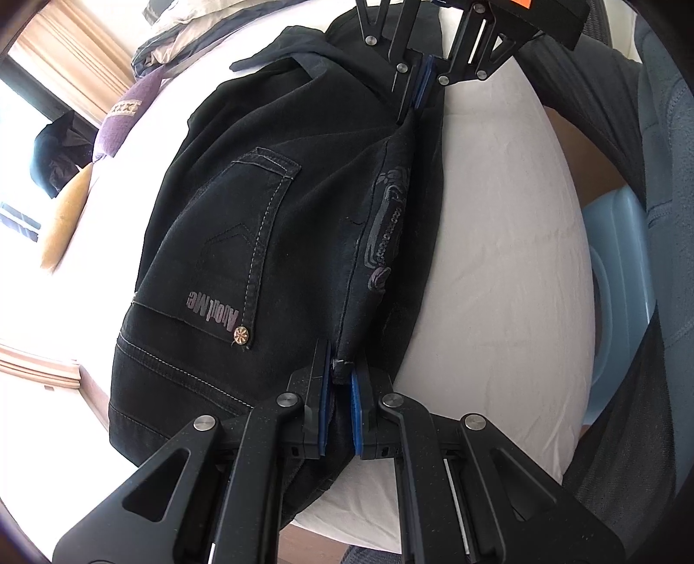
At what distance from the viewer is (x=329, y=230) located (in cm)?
13.8

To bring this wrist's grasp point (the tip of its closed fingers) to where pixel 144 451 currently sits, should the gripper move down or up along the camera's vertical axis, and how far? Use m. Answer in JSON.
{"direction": "down", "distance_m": 0.061}

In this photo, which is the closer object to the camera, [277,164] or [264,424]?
[264,424]

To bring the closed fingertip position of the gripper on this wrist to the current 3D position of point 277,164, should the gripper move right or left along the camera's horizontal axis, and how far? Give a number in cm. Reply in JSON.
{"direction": "left", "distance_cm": 4.0}

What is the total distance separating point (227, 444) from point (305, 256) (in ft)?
0.315

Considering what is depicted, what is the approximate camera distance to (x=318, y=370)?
93 mm

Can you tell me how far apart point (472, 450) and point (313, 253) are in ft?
0.365

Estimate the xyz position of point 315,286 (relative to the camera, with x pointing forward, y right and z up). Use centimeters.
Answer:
(13.0, -1.4, -0.3)

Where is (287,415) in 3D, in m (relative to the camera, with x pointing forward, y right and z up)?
(0.068, -0.016, -0.039)

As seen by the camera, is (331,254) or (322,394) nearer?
(322,394)

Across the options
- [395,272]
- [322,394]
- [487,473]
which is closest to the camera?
[487,473]

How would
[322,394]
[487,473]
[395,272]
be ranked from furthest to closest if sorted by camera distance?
[395,272]
[322,394]
[487,473]

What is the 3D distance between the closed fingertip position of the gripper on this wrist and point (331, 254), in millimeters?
48

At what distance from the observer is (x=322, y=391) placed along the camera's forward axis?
3.28 inches

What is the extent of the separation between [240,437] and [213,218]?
0.399ft

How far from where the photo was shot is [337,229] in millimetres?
138

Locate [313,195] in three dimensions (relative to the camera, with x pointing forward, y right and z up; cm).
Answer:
(13.9, -1.7, 4.5)

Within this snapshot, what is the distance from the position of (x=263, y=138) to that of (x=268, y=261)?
0.095 m

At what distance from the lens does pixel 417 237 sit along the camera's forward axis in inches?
5.47

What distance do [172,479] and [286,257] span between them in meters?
0.110

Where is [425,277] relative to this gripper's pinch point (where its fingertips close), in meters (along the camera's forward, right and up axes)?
(0.006, 0.042, 0.036)

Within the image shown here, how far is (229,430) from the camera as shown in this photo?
63 millimetres

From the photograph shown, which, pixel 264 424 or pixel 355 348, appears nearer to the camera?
pixel 264 424

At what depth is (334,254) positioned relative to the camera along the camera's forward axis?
133mm

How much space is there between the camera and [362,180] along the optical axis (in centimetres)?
14.2

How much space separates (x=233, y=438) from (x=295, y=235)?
100 mm

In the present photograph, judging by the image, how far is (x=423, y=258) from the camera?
0.451 feet
